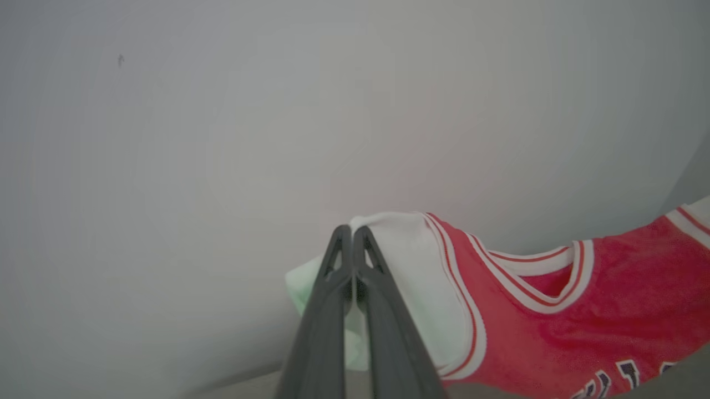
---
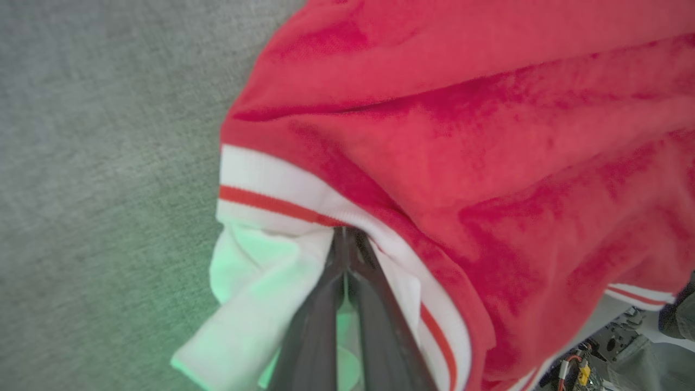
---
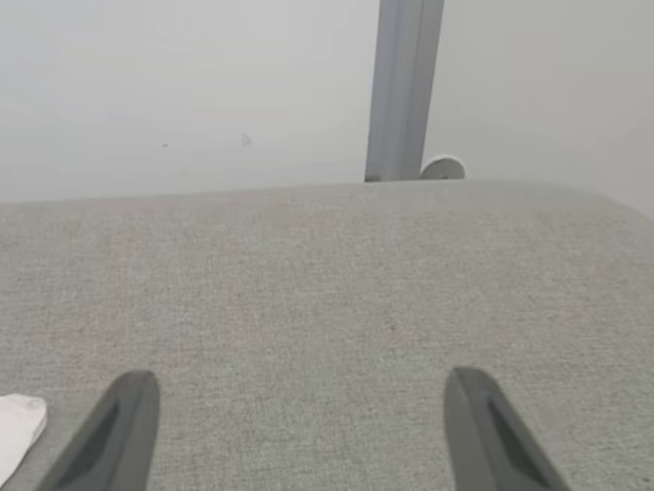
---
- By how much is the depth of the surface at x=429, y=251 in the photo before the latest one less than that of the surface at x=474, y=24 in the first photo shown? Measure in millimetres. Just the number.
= 186
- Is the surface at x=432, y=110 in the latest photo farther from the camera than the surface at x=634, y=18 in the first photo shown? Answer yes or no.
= Yes.
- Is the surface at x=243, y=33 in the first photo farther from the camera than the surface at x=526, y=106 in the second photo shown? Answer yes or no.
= Yes.
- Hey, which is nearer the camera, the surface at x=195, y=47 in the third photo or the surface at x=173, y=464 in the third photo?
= surface at x=173, y=464 in the third photo
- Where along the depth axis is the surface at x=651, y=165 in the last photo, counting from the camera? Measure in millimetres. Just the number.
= 709
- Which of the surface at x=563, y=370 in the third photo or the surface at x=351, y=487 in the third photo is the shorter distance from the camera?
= surface at x=351, y=487 in the third photo
